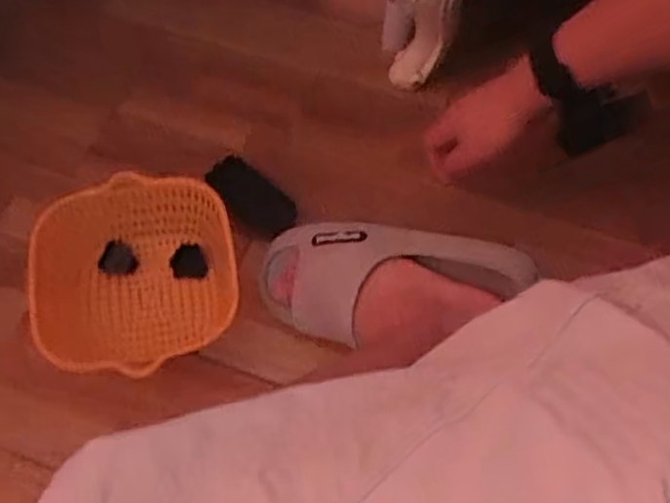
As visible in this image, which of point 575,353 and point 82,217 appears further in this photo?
point 82,217

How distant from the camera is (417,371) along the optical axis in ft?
1.17

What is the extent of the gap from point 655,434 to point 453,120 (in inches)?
14.24

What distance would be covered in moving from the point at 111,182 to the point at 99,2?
0.33 metres

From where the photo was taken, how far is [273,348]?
2.208ft

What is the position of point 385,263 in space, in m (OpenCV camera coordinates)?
(0.046, 0.011, 0.598)

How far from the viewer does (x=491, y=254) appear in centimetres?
58.7

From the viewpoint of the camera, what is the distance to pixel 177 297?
2.275 feet

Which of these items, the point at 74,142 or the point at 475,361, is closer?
the point at 475,361

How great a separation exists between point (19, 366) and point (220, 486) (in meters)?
0.45

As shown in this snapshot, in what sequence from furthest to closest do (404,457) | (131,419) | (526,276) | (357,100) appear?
(357,100)
(131,419)
(526,276)
(404,457)

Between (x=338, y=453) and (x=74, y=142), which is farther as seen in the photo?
(x=74, y=142)

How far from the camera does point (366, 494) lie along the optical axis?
0.28 meters

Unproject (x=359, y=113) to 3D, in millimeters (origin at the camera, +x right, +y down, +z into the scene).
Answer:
(29, -165, 785)

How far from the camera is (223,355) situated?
67.5cm

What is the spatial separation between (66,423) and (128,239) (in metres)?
0.19

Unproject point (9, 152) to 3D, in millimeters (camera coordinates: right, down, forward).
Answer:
(-391, -119, 789)

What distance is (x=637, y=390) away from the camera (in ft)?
0.89

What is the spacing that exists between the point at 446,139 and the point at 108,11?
528 millimetres

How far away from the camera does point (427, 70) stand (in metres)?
0.76

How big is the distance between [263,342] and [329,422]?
35.9 cm

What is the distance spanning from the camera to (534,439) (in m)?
0.27

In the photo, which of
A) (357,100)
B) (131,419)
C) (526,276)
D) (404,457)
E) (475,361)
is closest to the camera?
(404,457)
